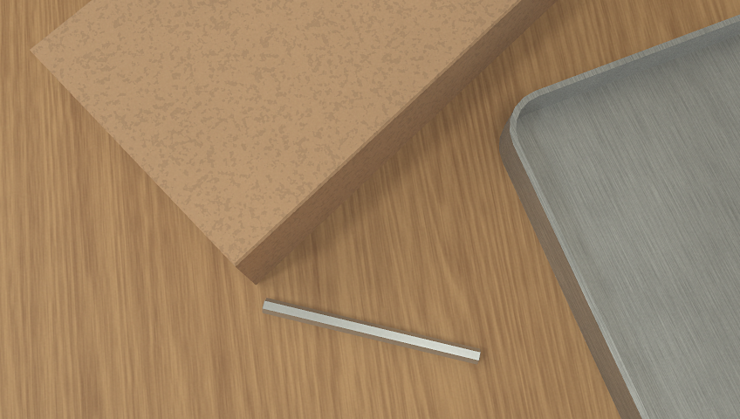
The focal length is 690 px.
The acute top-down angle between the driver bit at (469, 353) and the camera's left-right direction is 13°.
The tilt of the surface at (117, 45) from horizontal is 0°.
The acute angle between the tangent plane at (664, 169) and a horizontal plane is 0°.
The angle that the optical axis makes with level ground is 76°.
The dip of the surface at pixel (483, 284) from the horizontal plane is 0°.
